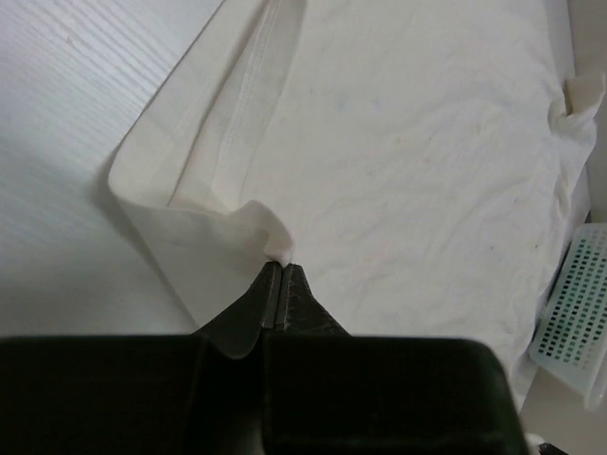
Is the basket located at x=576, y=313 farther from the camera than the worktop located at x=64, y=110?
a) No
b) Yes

b

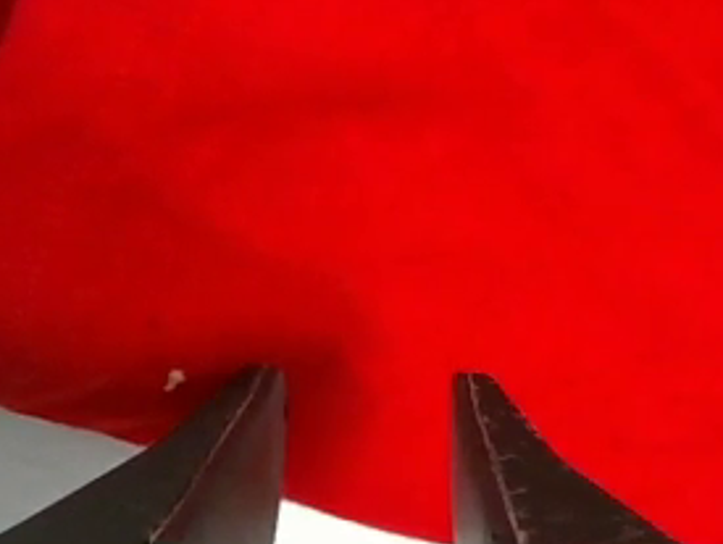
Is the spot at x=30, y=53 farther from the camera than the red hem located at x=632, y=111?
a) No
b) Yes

a

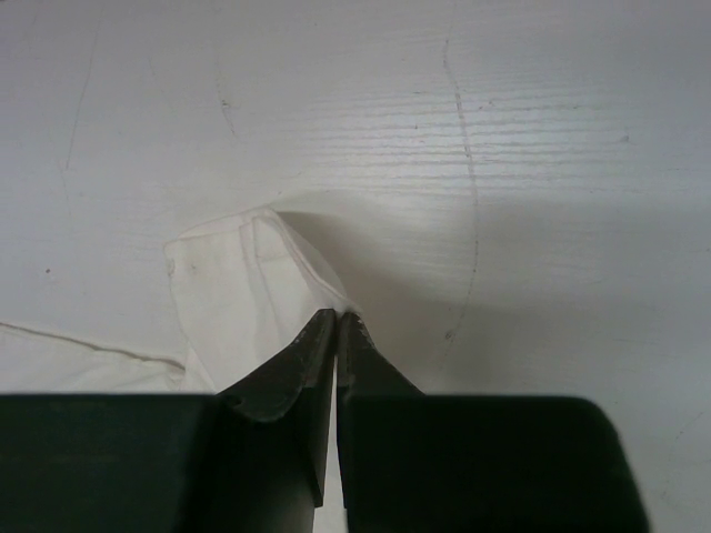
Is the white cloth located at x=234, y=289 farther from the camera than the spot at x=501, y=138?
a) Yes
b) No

a

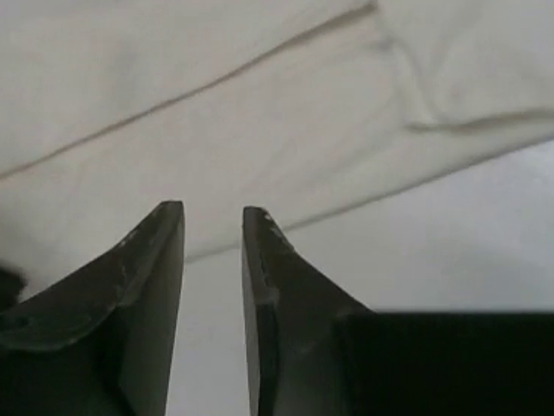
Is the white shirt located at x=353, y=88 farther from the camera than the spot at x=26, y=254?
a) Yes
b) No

b

